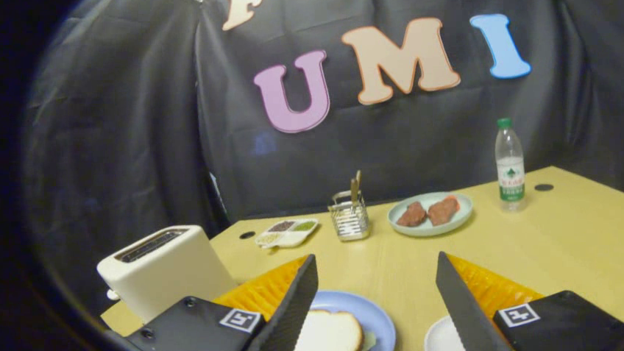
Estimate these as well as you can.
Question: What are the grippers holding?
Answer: The grippers don't appear to be holding anything.

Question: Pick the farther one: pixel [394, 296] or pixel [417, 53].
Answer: pixel [417, 53]

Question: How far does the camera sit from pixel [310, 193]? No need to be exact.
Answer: 93 cm

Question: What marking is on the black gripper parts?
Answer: White square markers with black symbols

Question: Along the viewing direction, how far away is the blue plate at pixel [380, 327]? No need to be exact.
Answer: 23 cm

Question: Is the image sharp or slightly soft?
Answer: Slightly soft

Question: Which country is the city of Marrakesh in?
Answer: Morocco

